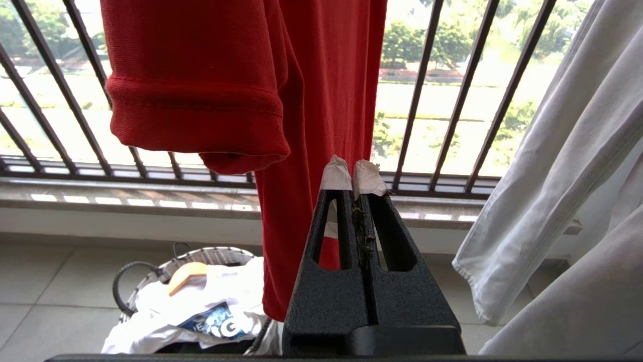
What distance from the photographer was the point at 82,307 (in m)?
1.224

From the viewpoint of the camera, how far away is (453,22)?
84.7cm

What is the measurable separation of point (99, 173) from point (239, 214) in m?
0.584

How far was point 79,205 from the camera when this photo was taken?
48.07 inches

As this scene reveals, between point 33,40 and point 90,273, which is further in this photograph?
point 90,273

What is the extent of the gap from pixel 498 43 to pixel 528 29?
79 mm

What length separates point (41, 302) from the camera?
49.04 inches

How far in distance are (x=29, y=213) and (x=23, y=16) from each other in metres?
0.805

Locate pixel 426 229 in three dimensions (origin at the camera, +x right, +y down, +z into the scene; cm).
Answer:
(37.0, 16.4, 115.4)

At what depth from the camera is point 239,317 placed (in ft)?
2.495

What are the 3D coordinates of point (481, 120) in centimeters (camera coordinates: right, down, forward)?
(51.5, -20.2, 105.0)

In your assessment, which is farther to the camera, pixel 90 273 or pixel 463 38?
pixel 90 273

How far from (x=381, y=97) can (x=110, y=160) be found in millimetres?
1047

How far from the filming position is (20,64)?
1005 millimetres

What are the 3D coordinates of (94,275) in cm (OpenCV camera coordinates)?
(-93.7, 38.0, 132.4)

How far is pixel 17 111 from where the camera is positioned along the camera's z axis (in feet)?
3.707

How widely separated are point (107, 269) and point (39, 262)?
0.327 metres

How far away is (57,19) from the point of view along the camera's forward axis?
2.952 feet

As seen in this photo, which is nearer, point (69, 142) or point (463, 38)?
point (463, 38)

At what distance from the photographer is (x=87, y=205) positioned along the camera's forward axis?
1218 millimetres

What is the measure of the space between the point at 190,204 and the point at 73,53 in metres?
0.583
